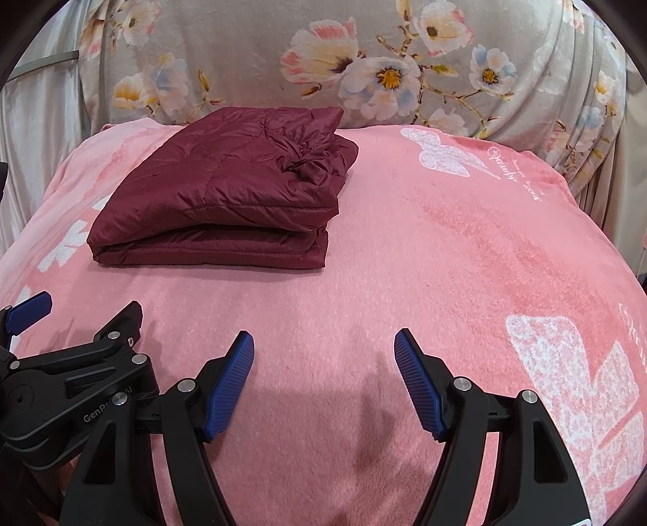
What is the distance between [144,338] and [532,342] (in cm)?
29.0

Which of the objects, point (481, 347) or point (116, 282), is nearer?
point (481, 347)

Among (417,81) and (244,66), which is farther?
(417,81)

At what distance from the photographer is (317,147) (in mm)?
237

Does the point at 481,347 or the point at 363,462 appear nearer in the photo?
the point at 363,462

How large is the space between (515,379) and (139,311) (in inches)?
9.93

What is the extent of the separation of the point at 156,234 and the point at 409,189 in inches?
12.08

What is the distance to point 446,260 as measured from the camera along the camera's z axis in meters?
0.209

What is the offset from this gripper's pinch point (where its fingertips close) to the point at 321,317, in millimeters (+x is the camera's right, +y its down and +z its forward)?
(-4, -7, 34)

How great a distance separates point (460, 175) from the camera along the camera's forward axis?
38.9 centimetres

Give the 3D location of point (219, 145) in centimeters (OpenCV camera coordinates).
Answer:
(-10.2, -12.1, 20.4)

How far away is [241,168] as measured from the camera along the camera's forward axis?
16.5cm

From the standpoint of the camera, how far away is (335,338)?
0.495 ft

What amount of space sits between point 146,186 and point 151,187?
1.0cm

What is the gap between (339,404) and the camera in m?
0.121

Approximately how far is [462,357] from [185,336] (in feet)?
0.600

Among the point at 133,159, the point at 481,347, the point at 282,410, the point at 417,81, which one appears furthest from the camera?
the point at 417,81

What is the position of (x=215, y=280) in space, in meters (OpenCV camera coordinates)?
(-0.085, 0.007, 0.182)

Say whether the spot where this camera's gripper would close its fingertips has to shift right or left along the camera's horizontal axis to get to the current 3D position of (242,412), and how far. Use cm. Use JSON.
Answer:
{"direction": "left", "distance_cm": 4.5}

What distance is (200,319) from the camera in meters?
0.155

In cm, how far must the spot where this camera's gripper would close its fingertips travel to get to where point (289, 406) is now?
4.2

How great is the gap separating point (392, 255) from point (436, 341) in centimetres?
8.9

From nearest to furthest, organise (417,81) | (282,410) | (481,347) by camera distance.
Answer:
(282,410)
(481,347)
(417,81)

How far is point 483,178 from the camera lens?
0.405m

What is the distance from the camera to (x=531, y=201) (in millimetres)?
369

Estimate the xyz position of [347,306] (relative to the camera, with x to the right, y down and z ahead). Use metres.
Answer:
(0.015, 0.024, 0.170)

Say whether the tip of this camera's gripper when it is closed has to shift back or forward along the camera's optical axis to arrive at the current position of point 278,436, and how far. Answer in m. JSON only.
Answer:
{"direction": "back", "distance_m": 0.023}
